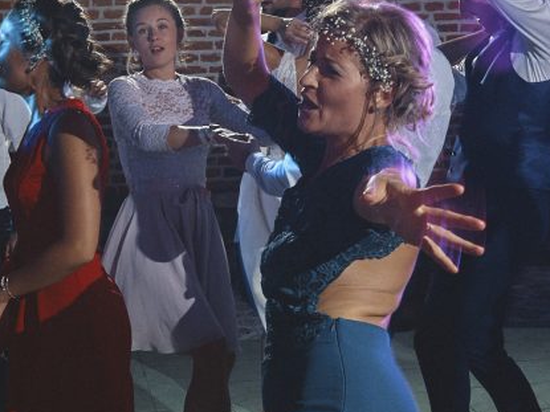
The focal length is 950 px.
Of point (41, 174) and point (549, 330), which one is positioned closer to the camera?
point (41, 174)

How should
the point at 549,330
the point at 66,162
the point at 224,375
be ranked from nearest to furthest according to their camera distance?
the point at 66,162 < the point at 224,375 < the point at 549,330

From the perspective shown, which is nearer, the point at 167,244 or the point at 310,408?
the point at 310,408

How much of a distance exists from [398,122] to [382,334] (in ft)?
1.58

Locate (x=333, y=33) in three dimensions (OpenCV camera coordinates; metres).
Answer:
(0.13, -0.38, 2.09)

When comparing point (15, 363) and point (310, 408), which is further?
point (15, 363)

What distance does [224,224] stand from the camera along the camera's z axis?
19.6 feet

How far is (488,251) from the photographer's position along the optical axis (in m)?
3.26

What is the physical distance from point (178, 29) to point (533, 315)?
2864 mm

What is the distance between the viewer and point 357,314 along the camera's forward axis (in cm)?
188

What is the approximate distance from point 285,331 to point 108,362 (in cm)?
65

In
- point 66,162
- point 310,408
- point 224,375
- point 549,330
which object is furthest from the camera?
point 549,330

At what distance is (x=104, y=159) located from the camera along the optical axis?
246 cm

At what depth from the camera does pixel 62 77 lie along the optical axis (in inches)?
99.2

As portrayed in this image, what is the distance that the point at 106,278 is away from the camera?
2.45 m

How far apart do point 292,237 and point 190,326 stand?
4.05ft

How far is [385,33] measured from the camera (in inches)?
81.7

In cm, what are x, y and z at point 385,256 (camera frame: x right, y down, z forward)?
(21, 10, 188)

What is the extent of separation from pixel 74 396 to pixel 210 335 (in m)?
0.85

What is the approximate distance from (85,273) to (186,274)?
0.82 metres

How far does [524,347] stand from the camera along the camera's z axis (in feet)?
15.9

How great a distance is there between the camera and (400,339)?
5.01 metres

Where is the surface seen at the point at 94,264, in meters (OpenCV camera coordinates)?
(-0.46, 0.15, 2.43)
